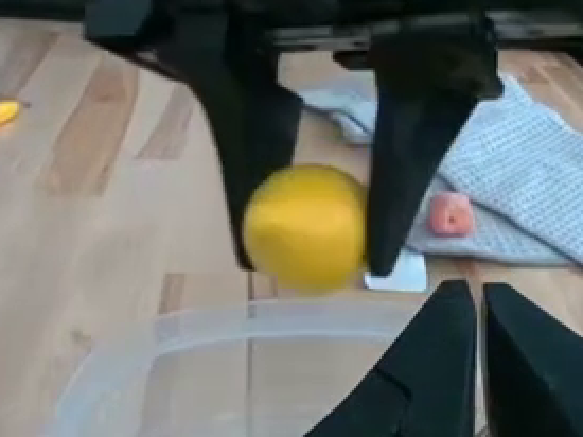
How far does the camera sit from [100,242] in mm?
418

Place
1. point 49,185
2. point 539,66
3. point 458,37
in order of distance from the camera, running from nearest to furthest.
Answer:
point 458,37
point 49,185
point 539,66

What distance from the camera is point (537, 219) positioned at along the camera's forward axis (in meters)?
0.444

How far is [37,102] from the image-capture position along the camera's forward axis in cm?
57.0

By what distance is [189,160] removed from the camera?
50.6 cm

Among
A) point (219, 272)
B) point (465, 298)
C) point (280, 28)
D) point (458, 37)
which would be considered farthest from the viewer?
point (219, 272)

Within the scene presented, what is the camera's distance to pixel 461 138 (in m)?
0.518

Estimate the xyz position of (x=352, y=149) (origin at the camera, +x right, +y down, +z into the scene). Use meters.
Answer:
(0.048, -0.053, 0.528)

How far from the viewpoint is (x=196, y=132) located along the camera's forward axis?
1.776 ft

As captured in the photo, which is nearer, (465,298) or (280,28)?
(465,298)

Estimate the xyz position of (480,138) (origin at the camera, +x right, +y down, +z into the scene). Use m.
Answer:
(0.149, -0.063, 0.526)

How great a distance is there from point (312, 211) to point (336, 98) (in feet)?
1.317

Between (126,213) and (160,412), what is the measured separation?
164 millimetres

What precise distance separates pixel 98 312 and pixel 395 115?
8.43 inches

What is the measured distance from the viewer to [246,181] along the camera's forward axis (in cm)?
23.4

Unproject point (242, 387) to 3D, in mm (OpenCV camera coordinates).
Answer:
(-20, 76, 325)

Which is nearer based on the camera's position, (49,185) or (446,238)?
(446,238)

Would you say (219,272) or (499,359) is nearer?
(499,359)

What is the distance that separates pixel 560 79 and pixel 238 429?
0.540 metres

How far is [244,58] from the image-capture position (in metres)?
0.236

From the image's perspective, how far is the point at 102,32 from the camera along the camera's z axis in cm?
24.2

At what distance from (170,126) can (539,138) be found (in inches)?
11.51

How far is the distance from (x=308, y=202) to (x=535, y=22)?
0.085m
